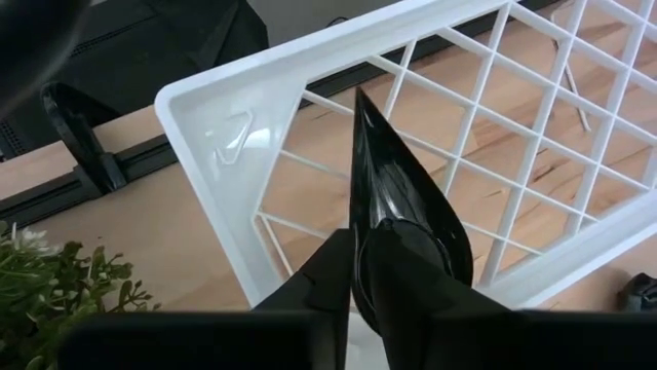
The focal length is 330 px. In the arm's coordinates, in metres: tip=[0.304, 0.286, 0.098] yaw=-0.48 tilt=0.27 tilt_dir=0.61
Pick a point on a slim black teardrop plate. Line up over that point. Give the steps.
Slim black teardrop plate: pixel (385, 190)
Spot straight below the gripper: (317, 190)
Gap right in the image ≈ 0.009 m
Gap up in the image ≈ 0.018 m
Image right, in the arm's axes = (cos(yaw), sin(yaw)) = (cos(-0.48), sin(-0.48)) = (0.887, -0.462)
Image up, in the arm's axes = (-sin(yaw), cos(yaw)) = (0.462, 0.887)
Move = gap right · image right + gap up · image up = 0.009 · (0.887, -0.462) + 0.018 · (0.462, 0.887) = (0.016, 0.012) m
New position = tip + move = (0.304, 0.286) + (0.016, 0.012) = (0.320, 0.298) m
Distance to move = √(0.016² + 0.012²) = 0.02000 m
Lined up already (within 0.02 m)? 0.02000 ≥ 0.02, so no
